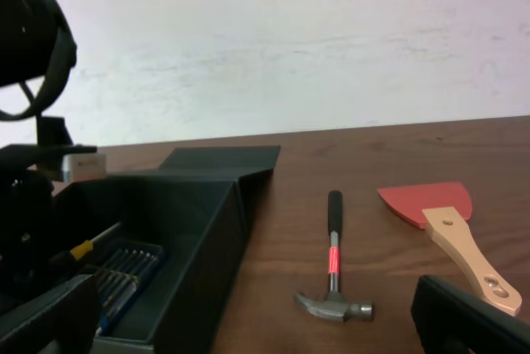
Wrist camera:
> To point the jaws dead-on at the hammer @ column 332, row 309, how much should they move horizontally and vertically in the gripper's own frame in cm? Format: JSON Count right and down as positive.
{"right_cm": 6.3, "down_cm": 13.5}
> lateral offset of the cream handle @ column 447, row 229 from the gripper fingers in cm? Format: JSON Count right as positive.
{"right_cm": 18.8}
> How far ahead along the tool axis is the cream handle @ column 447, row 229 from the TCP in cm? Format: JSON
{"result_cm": 20.2}
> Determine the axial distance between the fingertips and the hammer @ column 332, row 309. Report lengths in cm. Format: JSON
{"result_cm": 12.9}
